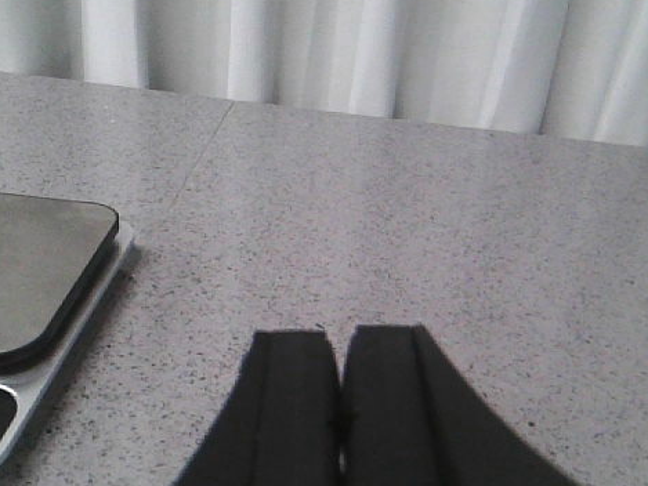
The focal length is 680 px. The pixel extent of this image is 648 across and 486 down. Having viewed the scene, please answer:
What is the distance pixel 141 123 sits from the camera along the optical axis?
2.075ft

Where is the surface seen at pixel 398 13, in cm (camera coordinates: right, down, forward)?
(7.4, -22.7, 65.8)

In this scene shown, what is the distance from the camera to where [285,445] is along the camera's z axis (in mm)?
82

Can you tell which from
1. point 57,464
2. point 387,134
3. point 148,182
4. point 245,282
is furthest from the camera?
point 387,134

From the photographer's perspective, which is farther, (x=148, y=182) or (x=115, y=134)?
(x=115, y=134)

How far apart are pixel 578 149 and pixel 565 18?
0.133 m

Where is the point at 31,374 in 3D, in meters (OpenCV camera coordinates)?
(-0.137, 0.061, 0.325)

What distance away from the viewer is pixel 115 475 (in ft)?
1.015

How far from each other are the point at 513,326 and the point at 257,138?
307 millimetres

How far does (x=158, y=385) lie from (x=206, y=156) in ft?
0.899

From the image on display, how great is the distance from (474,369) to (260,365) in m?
0.309

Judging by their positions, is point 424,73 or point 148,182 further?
point 424,73

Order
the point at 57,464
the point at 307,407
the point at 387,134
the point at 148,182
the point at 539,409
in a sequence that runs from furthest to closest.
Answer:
the point at 387,134 → the point at 148,182 → the point at 539,409 → the point at 57,464 → the point at 307,407

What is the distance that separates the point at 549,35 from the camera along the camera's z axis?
67.2 cm

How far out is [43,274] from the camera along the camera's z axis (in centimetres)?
36.7

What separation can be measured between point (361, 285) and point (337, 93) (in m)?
0.335

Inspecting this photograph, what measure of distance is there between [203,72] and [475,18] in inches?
11.58

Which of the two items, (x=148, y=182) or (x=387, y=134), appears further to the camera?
(x=387, y=134)

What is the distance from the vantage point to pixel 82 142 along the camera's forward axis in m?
0.586

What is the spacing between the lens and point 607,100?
70.1 cm

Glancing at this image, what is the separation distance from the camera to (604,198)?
1.946ft

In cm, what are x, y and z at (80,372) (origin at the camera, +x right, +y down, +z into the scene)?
(-12.6, 6.6, 36.0)

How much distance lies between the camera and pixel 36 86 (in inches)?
26.84
